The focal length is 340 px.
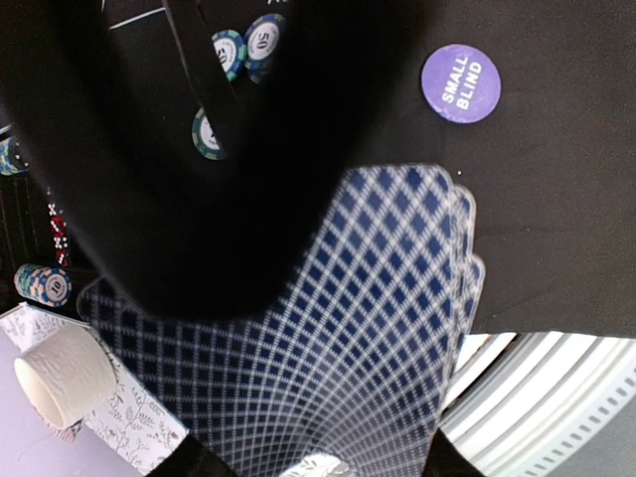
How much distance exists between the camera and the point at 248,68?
192mm

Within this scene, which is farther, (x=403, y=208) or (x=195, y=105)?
(x=195, y=105)

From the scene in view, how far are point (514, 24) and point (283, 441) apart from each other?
0.225 meters

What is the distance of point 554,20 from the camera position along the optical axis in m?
0.138

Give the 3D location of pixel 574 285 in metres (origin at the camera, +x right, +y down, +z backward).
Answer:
(0.167, 0.033, -0.173)

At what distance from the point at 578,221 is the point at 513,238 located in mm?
46

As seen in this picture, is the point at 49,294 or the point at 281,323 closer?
the point at 281,323

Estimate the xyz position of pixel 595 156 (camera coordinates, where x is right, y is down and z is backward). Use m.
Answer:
(0.167, -0.046, -0.151)

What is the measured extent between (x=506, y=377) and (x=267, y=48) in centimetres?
27.3

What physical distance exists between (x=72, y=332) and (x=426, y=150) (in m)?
0.380

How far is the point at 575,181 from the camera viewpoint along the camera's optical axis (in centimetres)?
15.9

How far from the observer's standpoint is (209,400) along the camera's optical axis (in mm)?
53

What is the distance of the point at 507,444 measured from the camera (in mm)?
213

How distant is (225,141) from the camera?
0.341 feet

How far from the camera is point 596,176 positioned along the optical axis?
153mm

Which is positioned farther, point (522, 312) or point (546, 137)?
point (522, 312)

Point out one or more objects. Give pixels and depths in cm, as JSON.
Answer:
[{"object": "purple SMALL BLIND button", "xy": [459, 81], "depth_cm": 16.6}, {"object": "white cup", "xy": [65, 378], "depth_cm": 25.1}]

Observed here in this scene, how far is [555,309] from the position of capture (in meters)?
0.180
